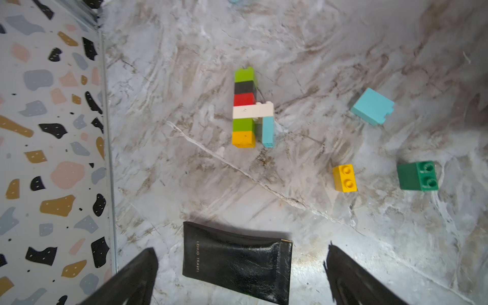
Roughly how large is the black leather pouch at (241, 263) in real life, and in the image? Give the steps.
Real span ≈ 17.0 cm
Edge pixels: (184, 253), (290, 273)
Span in pixels = √((290 - 184)² + (273 - 253)²) = 108 px
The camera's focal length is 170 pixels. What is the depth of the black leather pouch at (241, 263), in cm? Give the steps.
Depth = focal length × real span / span in pixels = 170 × 17.0 / 108 = 26.8 cm
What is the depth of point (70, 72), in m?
0.408
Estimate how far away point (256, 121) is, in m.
0.280
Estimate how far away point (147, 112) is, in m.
0.370
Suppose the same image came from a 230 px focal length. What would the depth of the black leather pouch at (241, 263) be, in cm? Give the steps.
Depth = focal length × real span / span in pixels = 230 × 17.0 / 108 = 36.2 cm
